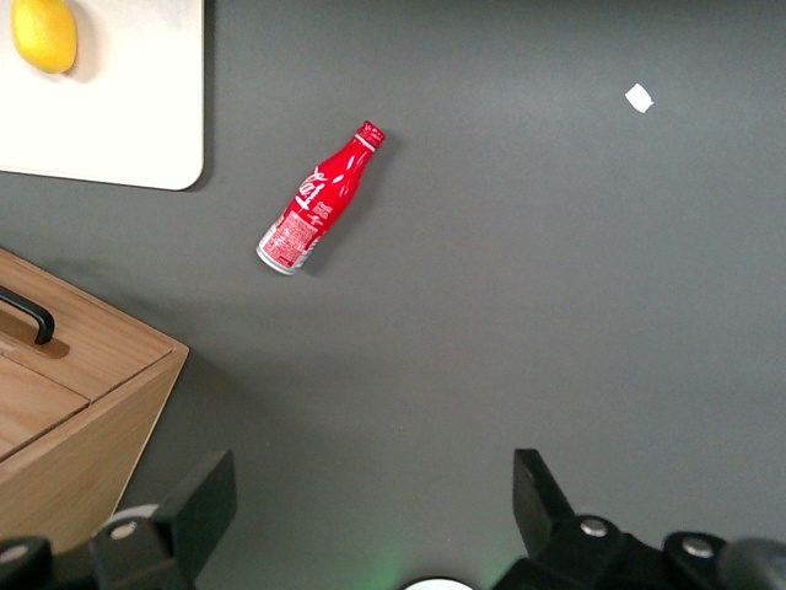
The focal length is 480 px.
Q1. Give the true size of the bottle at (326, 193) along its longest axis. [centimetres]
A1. Best guess, 18.4 centimetres.

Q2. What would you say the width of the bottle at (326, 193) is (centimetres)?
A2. Around 5.1 centimetres across.

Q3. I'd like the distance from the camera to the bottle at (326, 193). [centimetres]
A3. It's roughly 49.3 centimetres from the lens.

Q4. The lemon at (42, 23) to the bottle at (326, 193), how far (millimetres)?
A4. Roughly 329 millimetres in a straight line.

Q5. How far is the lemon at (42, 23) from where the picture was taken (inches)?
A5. I'd say 18.6 inches.

